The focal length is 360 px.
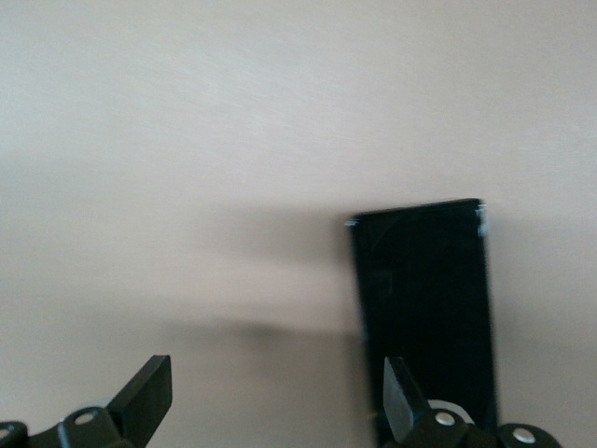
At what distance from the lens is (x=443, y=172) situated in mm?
191

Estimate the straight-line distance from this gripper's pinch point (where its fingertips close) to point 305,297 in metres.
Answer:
0.051

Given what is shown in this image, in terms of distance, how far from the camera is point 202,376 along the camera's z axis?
0.727 feet

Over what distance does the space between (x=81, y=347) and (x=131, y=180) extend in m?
0.111

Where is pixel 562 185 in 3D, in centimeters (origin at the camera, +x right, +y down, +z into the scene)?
(13.8, -2.3, 18.9)

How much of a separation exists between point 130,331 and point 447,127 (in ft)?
0.711

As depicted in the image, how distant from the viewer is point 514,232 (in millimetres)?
194

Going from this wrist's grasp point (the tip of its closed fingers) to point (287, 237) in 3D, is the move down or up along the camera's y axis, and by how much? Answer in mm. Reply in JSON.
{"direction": "up", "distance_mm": 57}

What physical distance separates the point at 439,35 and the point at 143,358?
0.248 meters

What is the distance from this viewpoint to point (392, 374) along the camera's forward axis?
0.134 metres

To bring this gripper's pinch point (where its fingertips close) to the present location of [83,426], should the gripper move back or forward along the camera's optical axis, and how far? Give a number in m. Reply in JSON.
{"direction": "back", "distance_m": 0.064}

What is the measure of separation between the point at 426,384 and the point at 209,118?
0.597ft

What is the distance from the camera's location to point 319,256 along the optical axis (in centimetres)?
20.4

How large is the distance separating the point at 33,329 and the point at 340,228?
0.657 feet

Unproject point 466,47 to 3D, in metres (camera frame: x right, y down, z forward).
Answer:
(0.083, -0.091, 0.180)

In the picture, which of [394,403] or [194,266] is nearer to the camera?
[394,403]

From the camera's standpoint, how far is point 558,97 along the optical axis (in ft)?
0.595

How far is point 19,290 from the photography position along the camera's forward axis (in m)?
0.219

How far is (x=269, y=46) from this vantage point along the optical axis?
18.6 centimetres

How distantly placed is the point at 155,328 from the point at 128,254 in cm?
4.8

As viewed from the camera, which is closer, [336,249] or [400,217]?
[400,217]

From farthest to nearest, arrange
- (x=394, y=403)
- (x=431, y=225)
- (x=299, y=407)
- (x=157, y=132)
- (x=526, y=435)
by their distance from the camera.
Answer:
(x=299, y=407) > (x=157, y=132) > (x=431, y=225) > (x=394, y=403) > (x=526, y=435)

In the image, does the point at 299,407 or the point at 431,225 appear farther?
the point at 299,407

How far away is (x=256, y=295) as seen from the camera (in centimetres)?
21.0

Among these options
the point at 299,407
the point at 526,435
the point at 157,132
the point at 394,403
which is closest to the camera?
the point at 526,435

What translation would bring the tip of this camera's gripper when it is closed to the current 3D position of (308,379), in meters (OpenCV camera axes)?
(0.014, 0.029, 0.053)

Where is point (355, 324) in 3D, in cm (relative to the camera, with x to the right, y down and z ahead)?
(3.1, 5.6, 20.9)
